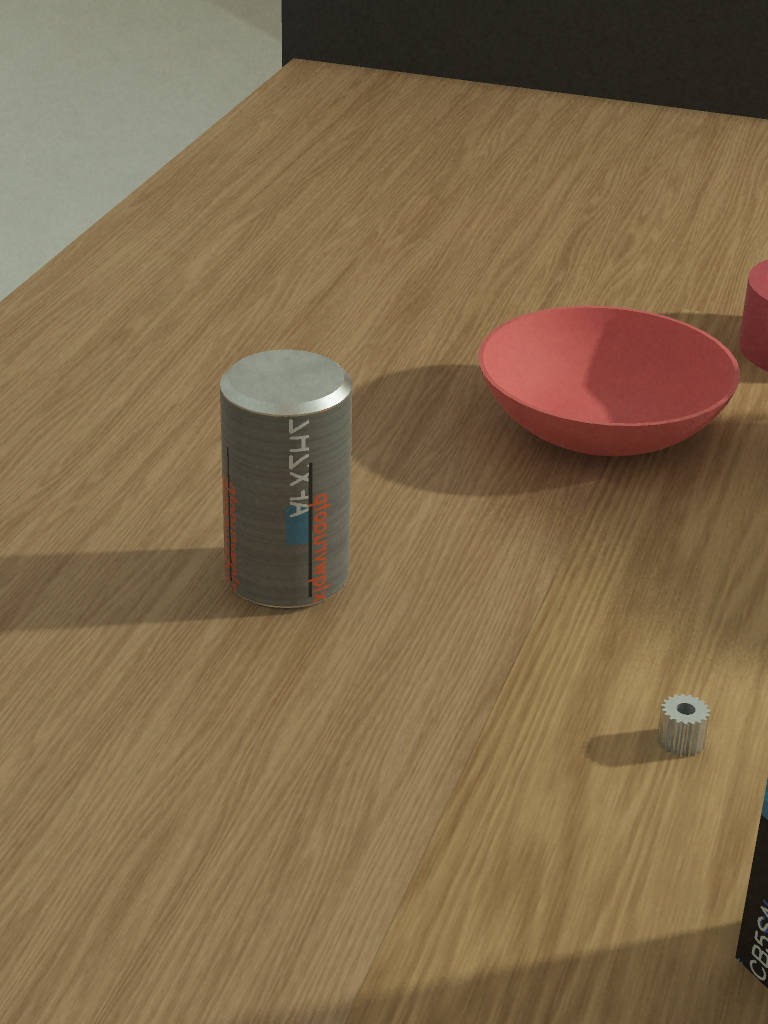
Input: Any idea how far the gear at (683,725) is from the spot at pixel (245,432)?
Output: I'd say 25.3 cm.
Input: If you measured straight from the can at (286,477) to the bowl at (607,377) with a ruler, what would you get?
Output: Somewhere around 32.8 cm.
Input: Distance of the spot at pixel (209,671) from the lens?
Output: About 88.5 cm from the camera.
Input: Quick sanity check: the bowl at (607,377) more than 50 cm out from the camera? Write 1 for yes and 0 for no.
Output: 1
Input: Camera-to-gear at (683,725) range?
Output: It's 82.8 cm away.
